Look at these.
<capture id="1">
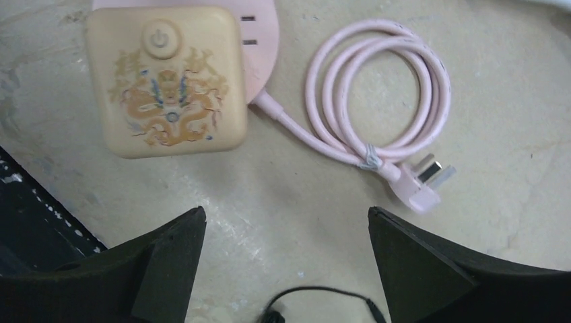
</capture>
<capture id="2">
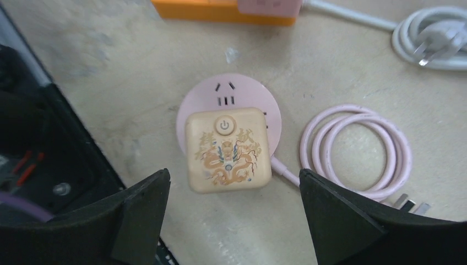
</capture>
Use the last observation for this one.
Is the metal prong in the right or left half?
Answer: right
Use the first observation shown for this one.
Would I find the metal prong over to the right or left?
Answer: right
